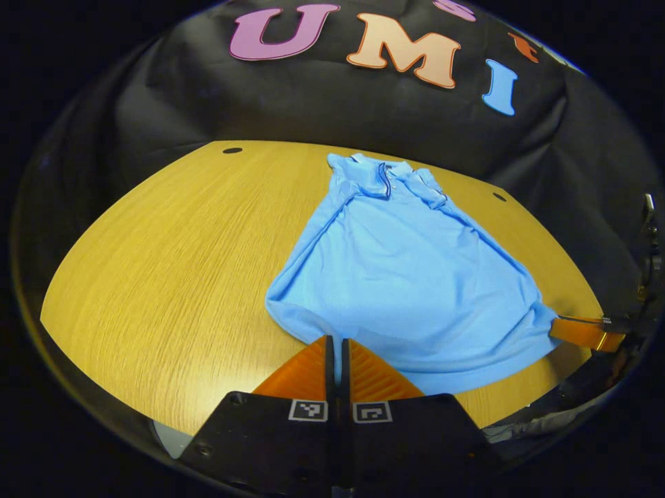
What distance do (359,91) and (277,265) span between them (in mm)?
585

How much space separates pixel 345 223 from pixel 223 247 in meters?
0.158

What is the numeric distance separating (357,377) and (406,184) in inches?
16.76

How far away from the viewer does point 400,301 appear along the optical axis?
20.6cm

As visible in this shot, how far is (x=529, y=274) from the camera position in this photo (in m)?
0.248

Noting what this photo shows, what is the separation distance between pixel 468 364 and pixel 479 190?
0.605 meters

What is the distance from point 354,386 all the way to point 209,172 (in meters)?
0.476

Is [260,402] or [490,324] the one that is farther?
[490,324]

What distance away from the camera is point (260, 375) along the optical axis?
0.448 feet

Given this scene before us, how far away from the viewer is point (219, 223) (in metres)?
0.264

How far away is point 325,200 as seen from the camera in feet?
1.046

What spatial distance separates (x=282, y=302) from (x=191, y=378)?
115 millimetres

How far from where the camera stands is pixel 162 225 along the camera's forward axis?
9.64 inches

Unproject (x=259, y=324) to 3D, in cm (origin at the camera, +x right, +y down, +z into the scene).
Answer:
(-6.3, 7.2, 17.2)

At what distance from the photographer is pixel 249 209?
0.295 metres

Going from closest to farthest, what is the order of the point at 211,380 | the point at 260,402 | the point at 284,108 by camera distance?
1. the point at 260,402
2. the point at 211,380
3. the point at 284,108

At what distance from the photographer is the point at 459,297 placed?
21.4cm

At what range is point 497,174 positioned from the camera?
0.643m

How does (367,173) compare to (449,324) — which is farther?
(367,173)

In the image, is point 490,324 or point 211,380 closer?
point 211,380

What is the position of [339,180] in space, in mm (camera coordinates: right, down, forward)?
(11, -140, 379)

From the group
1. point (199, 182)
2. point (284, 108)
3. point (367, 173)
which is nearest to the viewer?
point (199, 182)

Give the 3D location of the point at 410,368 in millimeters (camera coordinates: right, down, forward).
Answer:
(64, 113, 151)
